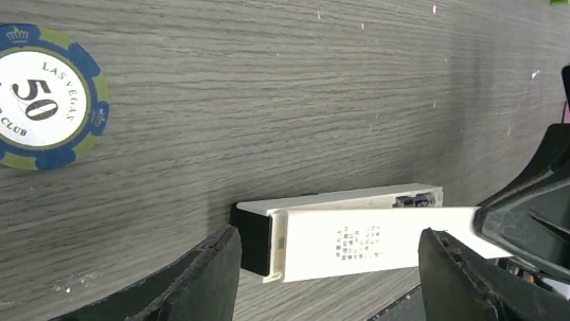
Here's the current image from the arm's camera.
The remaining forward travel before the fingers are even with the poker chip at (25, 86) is 1.7cm.
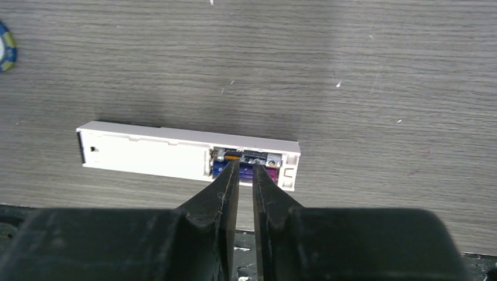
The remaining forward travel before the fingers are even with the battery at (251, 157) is 1.6cm.
